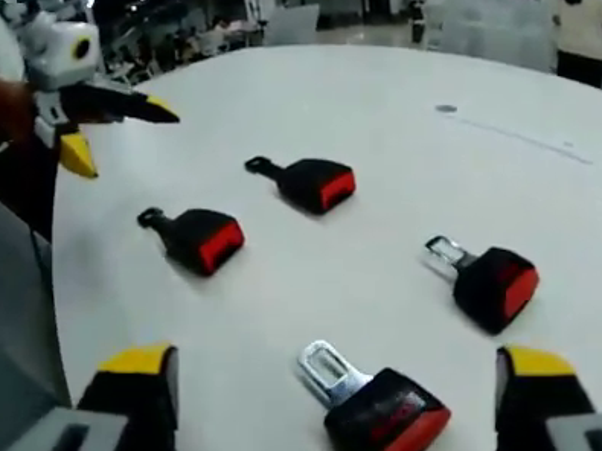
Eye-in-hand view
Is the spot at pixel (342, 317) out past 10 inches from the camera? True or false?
False

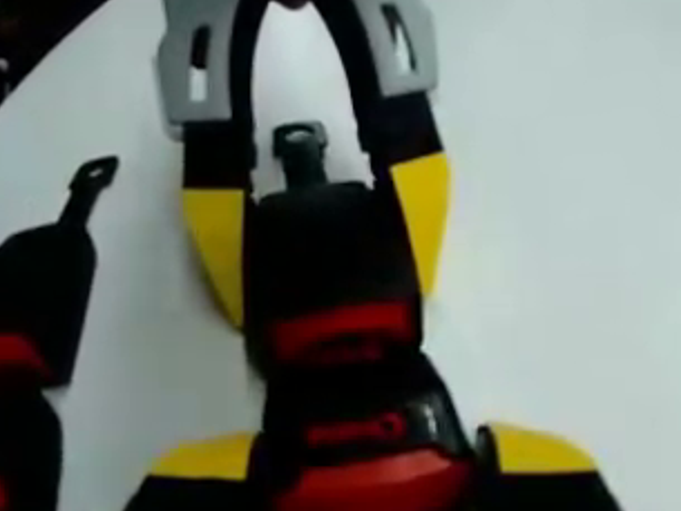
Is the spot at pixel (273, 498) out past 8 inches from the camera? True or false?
False

